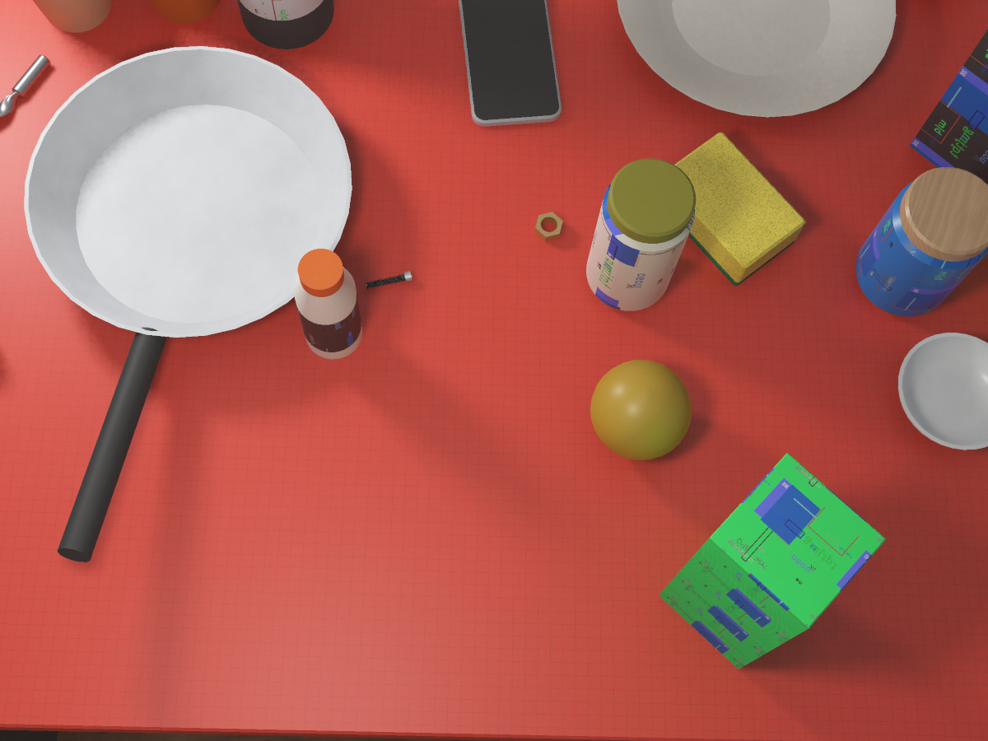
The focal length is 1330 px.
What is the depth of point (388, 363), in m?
0.992
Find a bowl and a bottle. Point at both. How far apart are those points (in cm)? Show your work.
Bowl: pixel (948, 389), depth: about 99.7 cm
Bottle: pixel (328, 305), depth: about 90.4 cm
Gap in the image plane: about 45.6 cm
Depth gap = 99.7 - 90.4 = 9.3 cm
Straight-line distance = sqrt(gap in the image plane^2 + depth gap^2) = sqrt(45.6^2 + 9.3^2) = 46.5 cm
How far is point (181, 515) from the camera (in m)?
0.948
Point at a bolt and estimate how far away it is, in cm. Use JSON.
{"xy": [389, 280], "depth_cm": 100.7}
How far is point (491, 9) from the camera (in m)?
1.089
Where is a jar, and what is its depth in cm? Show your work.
Location: (640, 234)
Edge pixels: (597, 220), (682, 248)
Apparent span = sqrt((682 - 597)^2 + (248 - 220)^2) = 89 px
Actual span: about 6.1 cm
Distance from the camera = focal length * actual span / apparent span = 1330 * 6.1 / 89 = 91.2 cm
